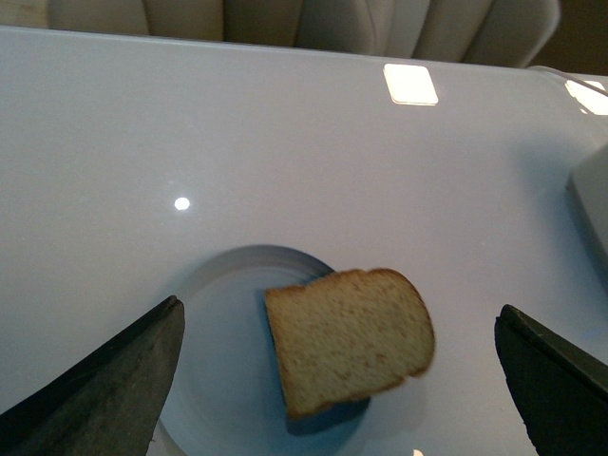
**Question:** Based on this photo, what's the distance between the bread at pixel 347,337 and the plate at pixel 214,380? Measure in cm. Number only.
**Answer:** 12.0

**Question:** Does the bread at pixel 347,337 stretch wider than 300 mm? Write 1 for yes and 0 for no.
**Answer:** 0

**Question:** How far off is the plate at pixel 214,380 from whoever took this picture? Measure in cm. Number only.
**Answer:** 32.3

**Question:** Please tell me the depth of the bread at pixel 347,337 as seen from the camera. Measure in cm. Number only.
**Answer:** 32.5

